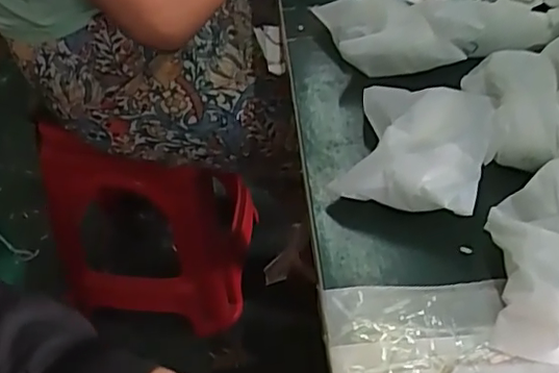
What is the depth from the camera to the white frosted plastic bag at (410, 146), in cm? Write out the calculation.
Opposite edges: (328, 185), (478, 184)
Physical size across the view ≈ 11.1 cm
Size in the image = sqrt((478 - 328)^2 + (185 - 184)^2) = 150 px
Focal length ≈ 590 px
Depth = focal length * physical size / size in the image = 590 * 11.1 / 150 = 43.7 cm
